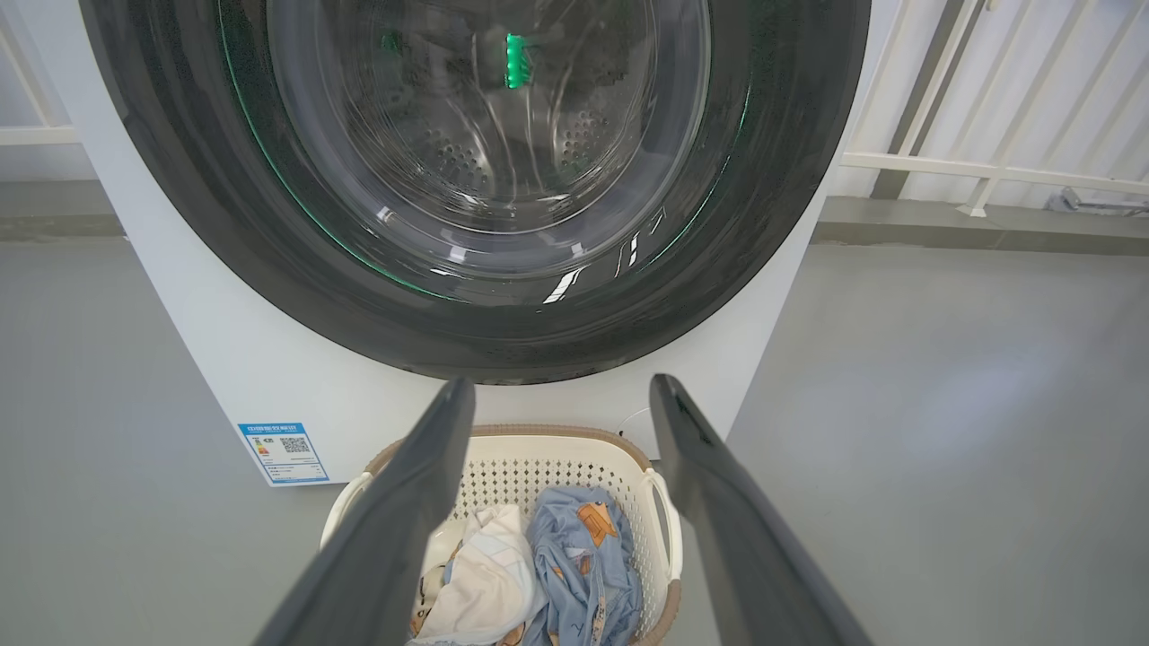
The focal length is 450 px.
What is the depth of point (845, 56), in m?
0.27
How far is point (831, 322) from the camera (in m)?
0.94
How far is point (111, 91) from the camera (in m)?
0.25
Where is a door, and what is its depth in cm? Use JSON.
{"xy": [485, 341], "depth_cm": 38.3}
